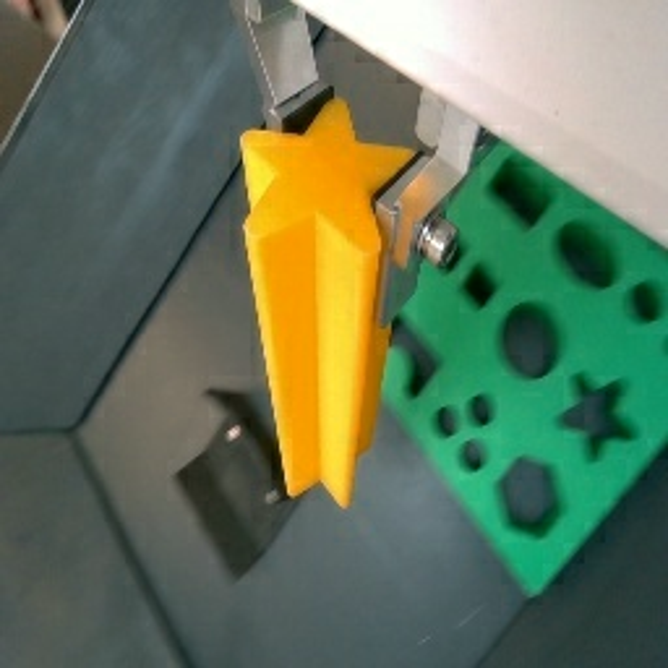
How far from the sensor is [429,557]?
0.412 metres

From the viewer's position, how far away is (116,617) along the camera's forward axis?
0.486m

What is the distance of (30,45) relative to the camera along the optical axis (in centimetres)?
49.5

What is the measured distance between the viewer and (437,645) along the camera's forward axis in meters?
0.401

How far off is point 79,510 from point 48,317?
0.196 meters

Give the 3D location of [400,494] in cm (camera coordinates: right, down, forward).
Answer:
(7.8, 12.7, 42.9)

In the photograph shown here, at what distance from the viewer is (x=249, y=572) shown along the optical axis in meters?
0.475

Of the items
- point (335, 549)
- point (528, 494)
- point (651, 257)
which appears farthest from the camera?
point (335, 549)

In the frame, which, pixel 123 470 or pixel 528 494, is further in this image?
pixel 123 470

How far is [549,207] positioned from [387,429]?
22.8 cm

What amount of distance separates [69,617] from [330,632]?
1.017 feet

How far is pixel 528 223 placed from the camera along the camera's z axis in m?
0.409

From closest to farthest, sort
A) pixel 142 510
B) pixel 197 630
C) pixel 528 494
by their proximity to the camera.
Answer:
pixel 528 494
pixel 197 630
pixel 142 510

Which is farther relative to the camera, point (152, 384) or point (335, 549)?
point (152, 384)

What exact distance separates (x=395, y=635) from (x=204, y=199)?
44.9 centimetres

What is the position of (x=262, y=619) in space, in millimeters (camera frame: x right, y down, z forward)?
(-73, 246, 463)

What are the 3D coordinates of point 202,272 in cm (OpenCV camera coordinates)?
(-16.5, -6.1, 54.2)

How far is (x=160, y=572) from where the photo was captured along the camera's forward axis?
0.513 metres

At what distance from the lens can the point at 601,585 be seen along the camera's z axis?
0.335 m

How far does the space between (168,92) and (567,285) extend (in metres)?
0.469

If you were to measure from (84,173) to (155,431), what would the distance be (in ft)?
0.851

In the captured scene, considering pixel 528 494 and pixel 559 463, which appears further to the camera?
pixel 528 494

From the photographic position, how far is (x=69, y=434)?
0.583 m
